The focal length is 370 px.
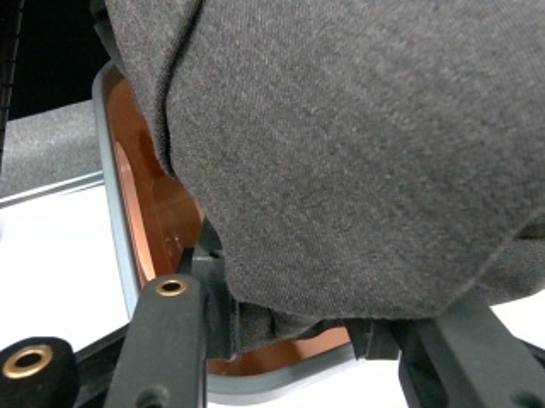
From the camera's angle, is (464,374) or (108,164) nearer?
(464,374)

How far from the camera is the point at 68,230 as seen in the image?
23.8 cm

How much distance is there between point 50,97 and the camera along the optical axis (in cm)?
103.7

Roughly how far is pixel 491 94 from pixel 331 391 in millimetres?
169

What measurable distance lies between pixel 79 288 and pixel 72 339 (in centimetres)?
3.1

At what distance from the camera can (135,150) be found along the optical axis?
0.227 m

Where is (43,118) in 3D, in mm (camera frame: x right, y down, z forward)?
(-772, -290, 1203)

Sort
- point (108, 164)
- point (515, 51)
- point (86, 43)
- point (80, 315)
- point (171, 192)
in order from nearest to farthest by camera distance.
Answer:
point (515, 51) < point (108, 164) < point (80, 315) < point (171, 192) < point (86, 43)

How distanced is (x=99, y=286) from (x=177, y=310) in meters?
0.173

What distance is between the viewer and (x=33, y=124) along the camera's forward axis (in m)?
1.186

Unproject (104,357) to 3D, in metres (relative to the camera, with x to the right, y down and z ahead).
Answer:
(-0.031, 0.028, 0.066)

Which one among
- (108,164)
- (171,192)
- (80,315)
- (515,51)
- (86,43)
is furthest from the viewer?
(86,43)

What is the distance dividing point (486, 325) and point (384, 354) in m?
0.024

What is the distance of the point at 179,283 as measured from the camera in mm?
74

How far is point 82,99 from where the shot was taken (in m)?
1.102

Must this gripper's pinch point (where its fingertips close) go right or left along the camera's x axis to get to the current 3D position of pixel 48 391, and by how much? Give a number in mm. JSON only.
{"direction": "left", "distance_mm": 35}

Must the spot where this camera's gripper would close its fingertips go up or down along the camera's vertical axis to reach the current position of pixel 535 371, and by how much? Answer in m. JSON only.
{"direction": "down", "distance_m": 0.018}

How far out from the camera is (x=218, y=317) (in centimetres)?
8.2

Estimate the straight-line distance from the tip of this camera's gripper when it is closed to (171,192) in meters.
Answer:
0.155

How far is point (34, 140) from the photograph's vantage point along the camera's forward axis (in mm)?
1137

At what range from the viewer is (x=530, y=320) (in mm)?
205

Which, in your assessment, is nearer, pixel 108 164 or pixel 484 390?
pixel 484 390

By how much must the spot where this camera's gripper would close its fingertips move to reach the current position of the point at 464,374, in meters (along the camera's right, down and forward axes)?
(0.025, 0.019, -0.057)

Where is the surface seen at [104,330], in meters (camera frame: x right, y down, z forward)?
(-0.092, 0.070, 0.198)

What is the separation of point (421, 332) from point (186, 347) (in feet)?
0.137

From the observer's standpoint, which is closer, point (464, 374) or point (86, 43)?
point (464, 374)
